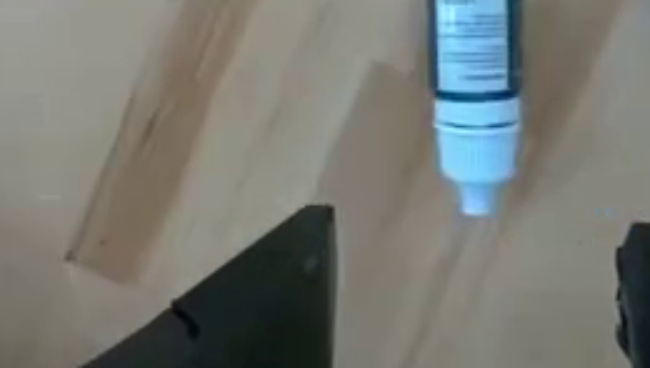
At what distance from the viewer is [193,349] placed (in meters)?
0.070

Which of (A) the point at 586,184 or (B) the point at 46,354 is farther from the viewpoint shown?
(B) the point at 46,354

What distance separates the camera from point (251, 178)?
18.4 centimetres

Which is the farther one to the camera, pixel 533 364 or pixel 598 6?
pixel 533 364

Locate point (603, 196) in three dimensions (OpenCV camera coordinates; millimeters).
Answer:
(63, 3, 179)

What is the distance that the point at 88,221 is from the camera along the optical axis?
0.190 metres

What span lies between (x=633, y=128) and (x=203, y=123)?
9.5 centimetres

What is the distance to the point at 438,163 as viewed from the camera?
0.180 metres

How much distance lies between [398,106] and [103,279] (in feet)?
0.256

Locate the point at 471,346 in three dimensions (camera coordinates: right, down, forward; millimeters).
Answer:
(35, 38, 192)

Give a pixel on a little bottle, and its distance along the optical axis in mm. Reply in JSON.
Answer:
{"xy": [473, 93], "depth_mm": 158}

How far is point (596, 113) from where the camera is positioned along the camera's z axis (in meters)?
0.174

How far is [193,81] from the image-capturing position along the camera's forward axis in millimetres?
179

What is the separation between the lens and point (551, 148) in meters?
0.177

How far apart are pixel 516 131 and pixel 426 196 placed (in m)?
0.029

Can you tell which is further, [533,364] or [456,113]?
[533,364]

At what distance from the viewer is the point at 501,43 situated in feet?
0.506

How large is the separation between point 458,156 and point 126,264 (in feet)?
0.264
